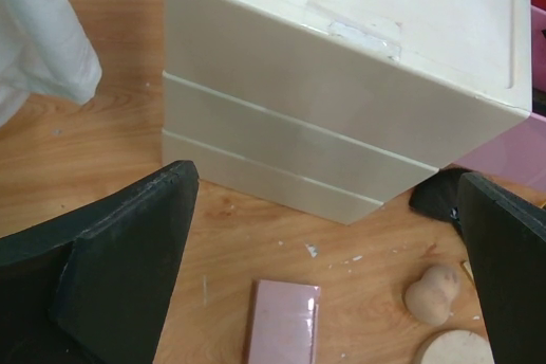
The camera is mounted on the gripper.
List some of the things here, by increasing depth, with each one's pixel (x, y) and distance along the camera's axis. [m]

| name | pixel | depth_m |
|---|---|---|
| beige round object | [429, 299] | 0.374 |
| black plastic object | [435, 197] | 0.442 |

